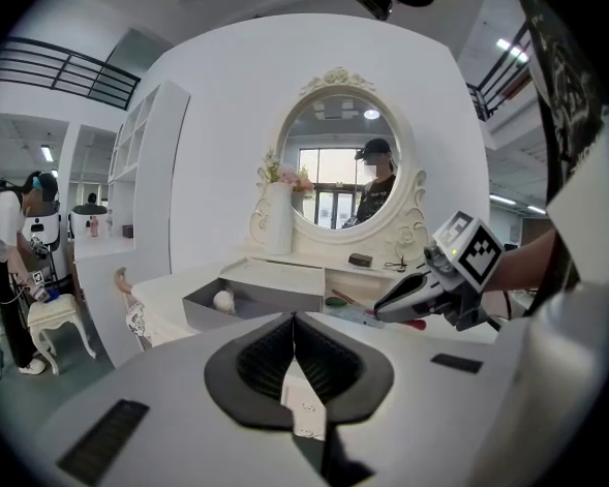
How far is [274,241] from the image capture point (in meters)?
0.50

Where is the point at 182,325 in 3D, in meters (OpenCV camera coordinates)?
(-0.229, 0.158, 0.227)

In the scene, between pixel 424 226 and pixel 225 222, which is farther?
pixel 225 222

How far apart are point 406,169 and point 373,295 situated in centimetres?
42.5

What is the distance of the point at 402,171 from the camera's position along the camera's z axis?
45.3 centimetres

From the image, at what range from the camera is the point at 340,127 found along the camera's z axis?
1.717ft

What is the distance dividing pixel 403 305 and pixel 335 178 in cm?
49.8

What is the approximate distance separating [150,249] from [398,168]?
1.35 metres

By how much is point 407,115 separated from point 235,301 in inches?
32.84

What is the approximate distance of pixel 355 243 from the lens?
52.3 cm

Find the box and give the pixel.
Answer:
[235,308]

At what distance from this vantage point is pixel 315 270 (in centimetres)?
41.1

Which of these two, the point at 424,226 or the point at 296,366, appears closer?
the point at 296,366

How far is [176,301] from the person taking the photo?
11.61 inches

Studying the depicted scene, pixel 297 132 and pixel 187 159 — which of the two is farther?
pixel 187 159

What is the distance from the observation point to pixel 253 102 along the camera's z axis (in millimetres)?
582

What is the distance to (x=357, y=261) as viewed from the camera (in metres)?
0.45

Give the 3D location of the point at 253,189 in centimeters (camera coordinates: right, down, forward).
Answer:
(-21.6, -23.2, 62.4)
